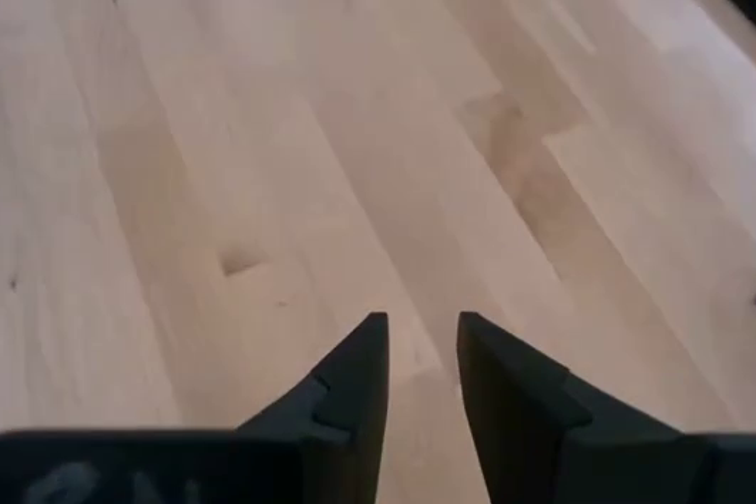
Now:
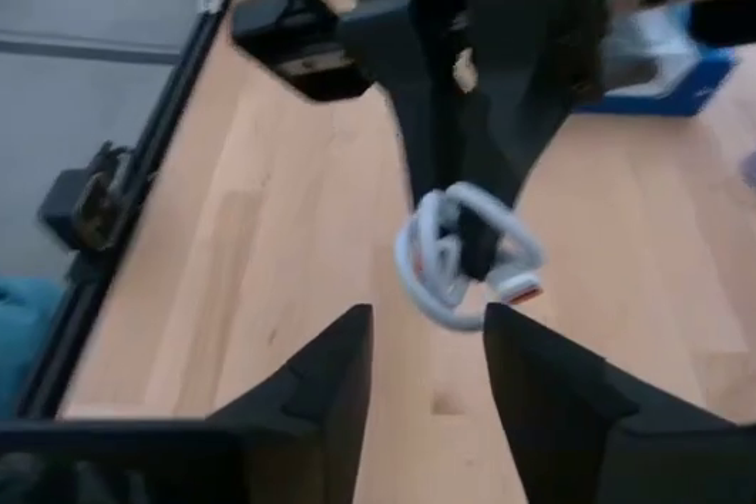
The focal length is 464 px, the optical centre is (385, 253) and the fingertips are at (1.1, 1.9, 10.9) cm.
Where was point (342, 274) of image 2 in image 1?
[59, 176]
